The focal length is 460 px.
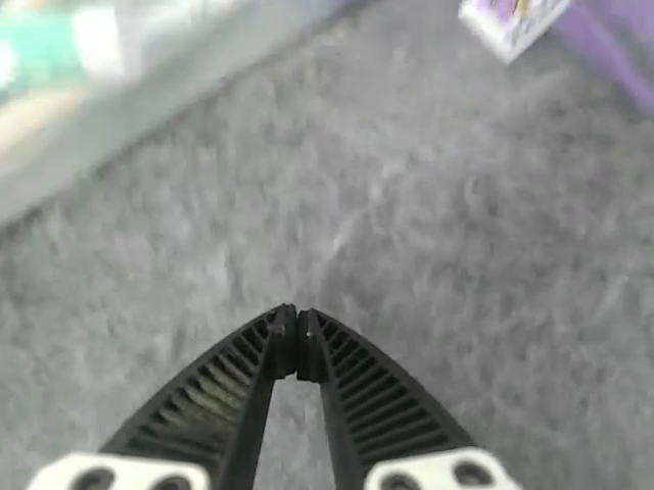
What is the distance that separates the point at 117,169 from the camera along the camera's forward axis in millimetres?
160

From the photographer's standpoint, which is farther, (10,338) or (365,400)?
(10,338)

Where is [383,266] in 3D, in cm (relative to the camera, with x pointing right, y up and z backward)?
(1.5, -0.7, -15.1)

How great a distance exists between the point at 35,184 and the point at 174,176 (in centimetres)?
4.7

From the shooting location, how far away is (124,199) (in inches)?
6.20

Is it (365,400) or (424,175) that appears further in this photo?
(424,175)

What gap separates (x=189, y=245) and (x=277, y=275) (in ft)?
0.10

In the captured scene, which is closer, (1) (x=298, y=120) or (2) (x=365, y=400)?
(2) (x=365, y=400)

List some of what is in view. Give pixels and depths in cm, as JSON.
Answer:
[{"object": "white tag", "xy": [511, 18], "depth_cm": 17.5}]

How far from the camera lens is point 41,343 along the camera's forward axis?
14.5 centimetres

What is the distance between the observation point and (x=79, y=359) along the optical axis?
14.4 centimetres

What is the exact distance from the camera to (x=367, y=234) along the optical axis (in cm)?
15.3

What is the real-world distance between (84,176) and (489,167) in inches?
5.51

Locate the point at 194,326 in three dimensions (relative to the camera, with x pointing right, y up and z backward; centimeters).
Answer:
(-4.5, -2.6, -14.7)

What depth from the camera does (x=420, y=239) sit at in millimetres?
153

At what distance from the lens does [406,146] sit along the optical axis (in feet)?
0.53

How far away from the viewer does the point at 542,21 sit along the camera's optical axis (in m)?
0.17

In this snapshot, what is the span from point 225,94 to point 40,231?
7.8cm
